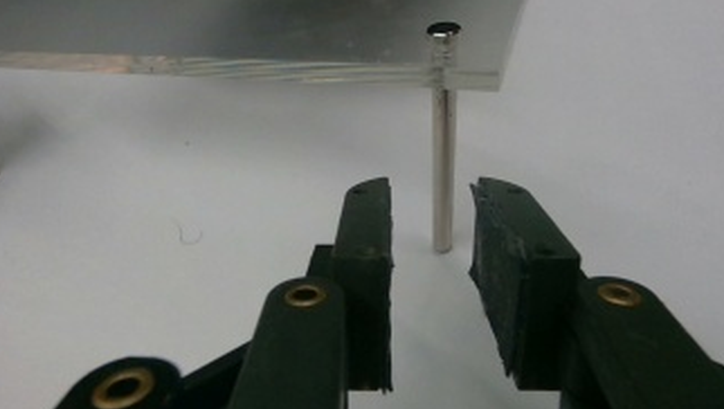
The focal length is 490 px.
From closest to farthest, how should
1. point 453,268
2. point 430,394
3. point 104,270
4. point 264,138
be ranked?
point 430,394, point 453,268, point 104,270, point 264,138

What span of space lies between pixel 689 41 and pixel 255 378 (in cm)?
21.4

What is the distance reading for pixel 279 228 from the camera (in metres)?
0.17

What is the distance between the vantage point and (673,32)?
19.4 cm

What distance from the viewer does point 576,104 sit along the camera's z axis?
17.9 centimetres

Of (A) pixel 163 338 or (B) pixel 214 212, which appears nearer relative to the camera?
(A) pixel 163 338

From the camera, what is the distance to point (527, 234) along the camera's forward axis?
7.9 centimetres

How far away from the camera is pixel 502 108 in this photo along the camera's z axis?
7.34 inches

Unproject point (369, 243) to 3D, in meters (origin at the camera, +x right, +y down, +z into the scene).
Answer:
(0.001, 0.006, 0.078)

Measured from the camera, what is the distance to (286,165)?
0.630 feet

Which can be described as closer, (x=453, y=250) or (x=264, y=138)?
(x=453, y=250)

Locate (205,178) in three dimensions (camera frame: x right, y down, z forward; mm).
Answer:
(-61, -10, 197)

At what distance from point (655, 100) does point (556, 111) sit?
36mm

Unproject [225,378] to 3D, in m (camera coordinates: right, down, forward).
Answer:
(-0.019, 0.024, 0.069)

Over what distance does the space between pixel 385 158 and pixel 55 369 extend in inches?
4.96

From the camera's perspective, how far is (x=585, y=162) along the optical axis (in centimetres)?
16.1

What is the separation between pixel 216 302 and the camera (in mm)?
158

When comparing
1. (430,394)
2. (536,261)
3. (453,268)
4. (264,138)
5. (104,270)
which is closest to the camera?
(536,261)

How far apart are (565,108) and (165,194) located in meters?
0.16

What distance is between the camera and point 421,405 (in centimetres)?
12.4

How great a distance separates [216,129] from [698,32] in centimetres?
20.7

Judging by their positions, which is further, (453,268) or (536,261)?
(453,268)

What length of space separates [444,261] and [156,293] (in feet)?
0.31
